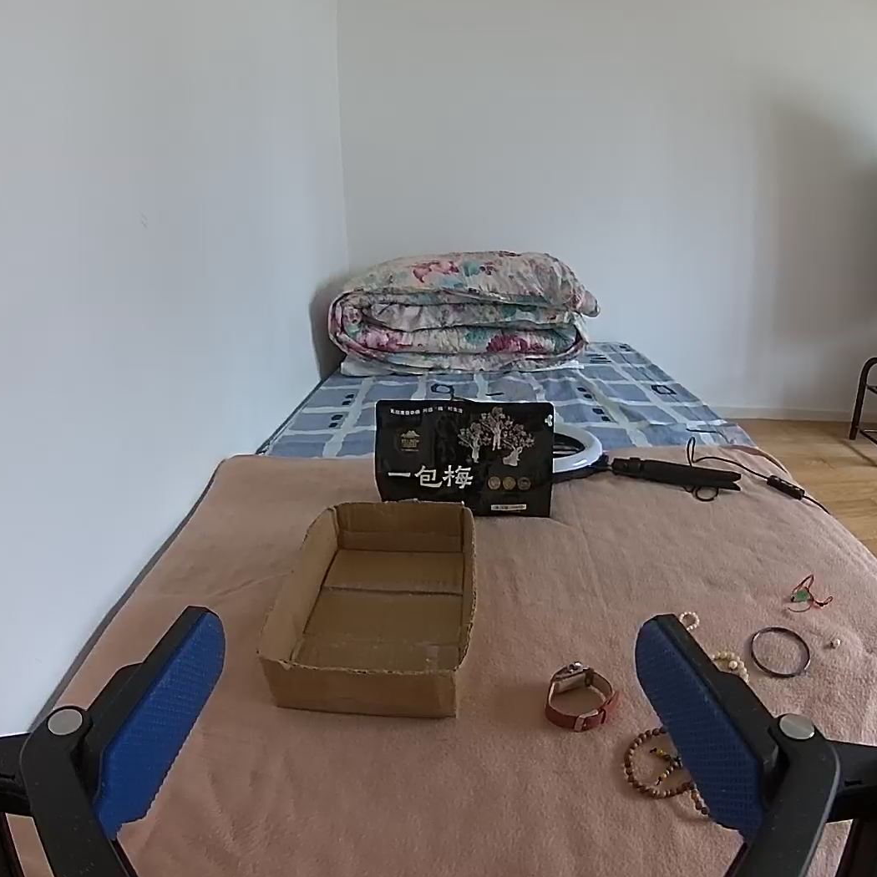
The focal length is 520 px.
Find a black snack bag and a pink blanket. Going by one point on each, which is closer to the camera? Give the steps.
Black snack bag: pixel (485, 458), depth ≈ 67.2 cm
Pink blanket: pixel (489, 838), depth ≈ 28.5 cm
Depths: 28.5 < 67.2
Answer: pink blanket
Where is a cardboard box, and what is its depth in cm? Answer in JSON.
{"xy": [369, 623], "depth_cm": 49.7}
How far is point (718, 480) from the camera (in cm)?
70.8
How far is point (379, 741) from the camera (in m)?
0.37
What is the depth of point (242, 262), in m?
0.89
